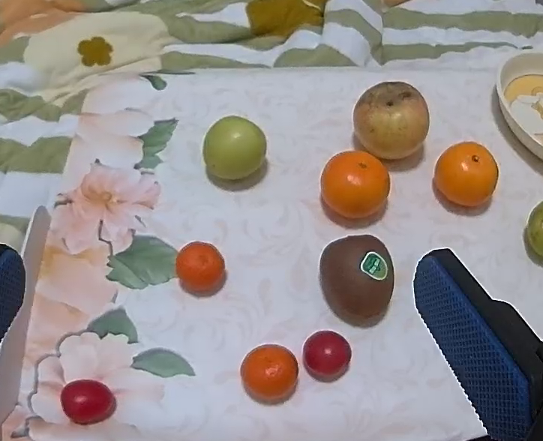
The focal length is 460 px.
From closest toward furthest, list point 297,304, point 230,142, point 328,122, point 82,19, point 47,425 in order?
point 47,425, point 297,304, point 230,142, point 328,122, point 82,19

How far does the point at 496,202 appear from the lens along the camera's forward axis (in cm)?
40.0

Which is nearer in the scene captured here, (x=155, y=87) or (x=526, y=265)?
(x=526, y=265)

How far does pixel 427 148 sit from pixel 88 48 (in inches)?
24.68

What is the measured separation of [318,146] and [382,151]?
6.6 cm

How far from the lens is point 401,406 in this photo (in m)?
0.30

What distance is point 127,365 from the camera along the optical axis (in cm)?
30.9

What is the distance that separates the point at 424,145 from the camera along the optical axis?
43.8 centimetres

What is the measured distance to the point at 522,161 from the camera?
0.43 meters

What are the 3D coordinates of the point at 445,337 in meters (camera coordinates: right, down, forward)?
(0.042, 0.030, 0.105)

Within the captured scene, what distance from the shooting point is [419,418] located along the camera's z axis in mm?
293

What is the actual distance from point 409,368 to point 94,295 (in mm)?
240

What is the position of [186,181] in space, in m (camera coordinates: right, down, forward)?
(-0.075, -0.034, 0.404)

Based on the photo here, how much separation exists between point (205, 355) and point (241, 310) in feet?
0.14

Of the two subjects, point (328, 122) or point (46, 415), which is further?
point (328, 122)

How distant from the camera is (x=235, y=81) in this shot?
18.98 inches

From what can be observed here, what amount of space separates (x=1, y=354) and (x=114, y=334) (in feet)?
0.28

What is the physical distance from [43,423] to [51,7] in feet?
2.79

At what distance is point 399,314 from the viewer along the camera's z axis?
340 millimetres

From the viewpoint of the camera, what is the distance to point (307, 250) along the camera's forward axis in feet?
1.21

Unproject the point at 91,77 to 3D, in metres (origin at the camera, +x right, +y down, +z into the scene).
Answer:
(-0.320, -0.246, 0.747)

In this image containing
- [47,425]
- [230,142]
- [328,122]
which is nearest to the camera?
[47,425]

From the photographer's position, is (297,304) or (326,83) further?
(326,83)
